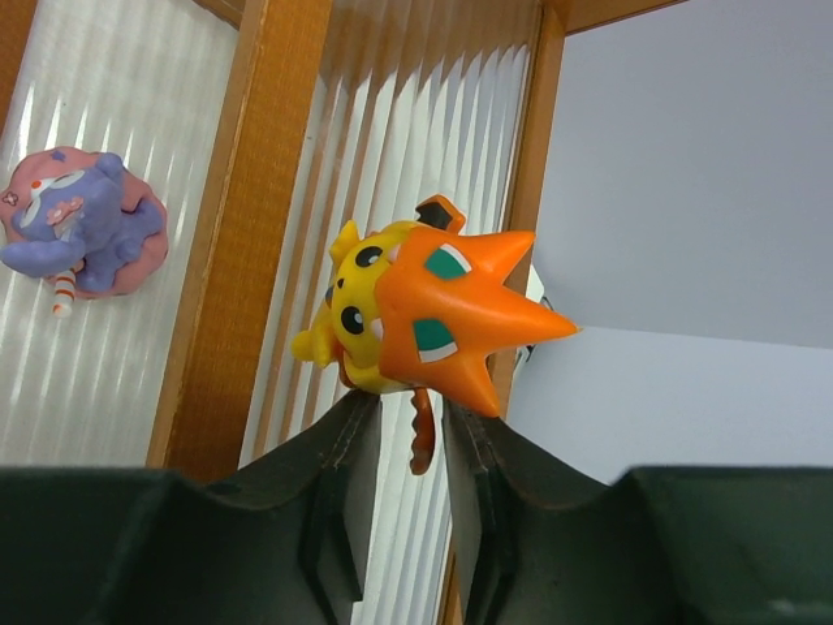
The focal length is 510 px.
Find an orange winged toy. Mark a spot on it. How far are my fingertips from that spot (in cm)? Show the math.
Where the fingertips would meet: at (403, 375), depth ≈ 14.9 cm
Orange winged toy: at (418, 306), depth ≈ 9.9 cm
Ahead = object depth - fingertip depth = 9.9 - 14.9 = -5.0 cm
Right of the fingertips ≈ 0.4 cm
Down from the fingertips ≈ -2.0 cm
Total distance = √(ahead² + right² + down²) = √((-5.0)² + 0.4² + (-2.0)²) = 5.4 cm
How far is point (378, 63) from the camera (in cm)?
15.8
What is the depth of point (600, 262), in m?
0.517
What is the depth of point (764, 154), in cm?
35.1
